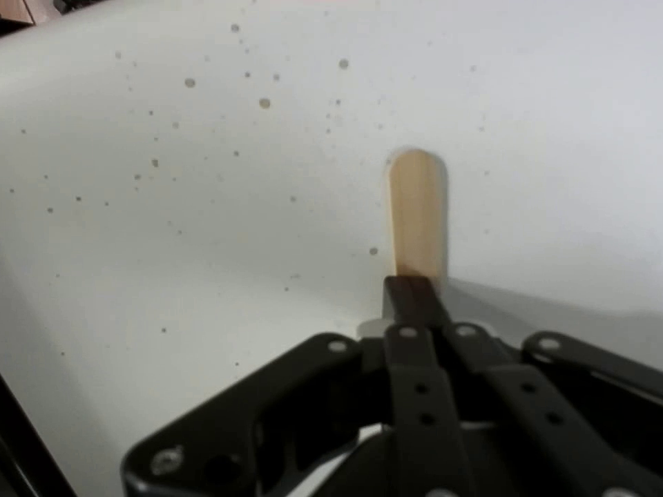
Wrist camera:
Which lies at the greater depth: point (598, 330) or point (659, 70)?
point (598, 330)
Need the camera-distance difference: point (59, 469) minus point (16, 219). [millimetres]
around 41 millimeters
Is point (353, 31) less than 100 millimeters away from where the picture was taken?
nope
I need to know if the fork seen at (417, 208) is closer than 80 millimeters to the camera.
nope
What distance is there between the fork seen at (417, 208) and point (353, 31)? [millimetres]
around 55 millimeters
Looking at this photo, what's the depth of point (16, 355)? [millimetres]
around 174 millimeters
